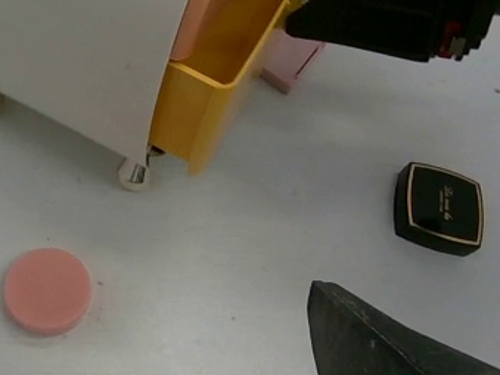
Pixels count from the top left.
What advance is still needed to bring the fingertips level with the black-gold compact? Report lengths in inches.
8.5 inches
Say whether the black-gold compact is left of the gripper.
no
